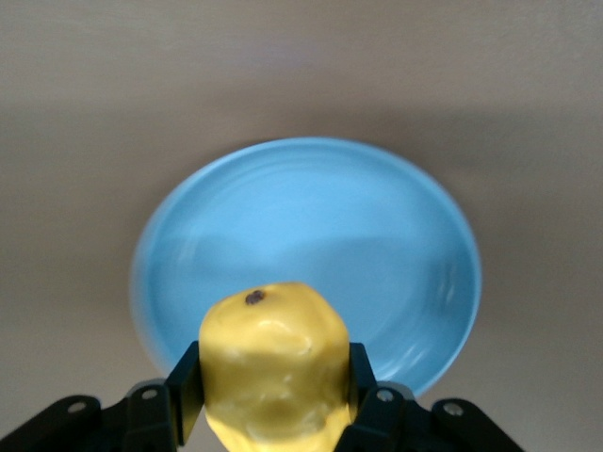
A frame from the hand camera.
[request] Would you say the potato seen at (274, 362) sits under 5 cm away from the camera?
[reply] no
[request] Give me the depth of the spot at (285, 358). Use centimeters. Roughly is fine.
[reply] around 12 cm
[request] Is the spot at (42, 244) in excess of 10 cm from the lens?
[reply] yes
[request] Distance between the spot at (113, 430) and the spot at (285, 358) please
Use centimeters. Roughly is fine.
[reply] around 5 cm
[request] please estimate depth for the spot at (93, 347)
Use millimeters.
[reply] around 257 mm
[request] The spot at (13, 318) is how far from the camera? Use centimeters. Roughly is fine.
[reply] around 25 cm
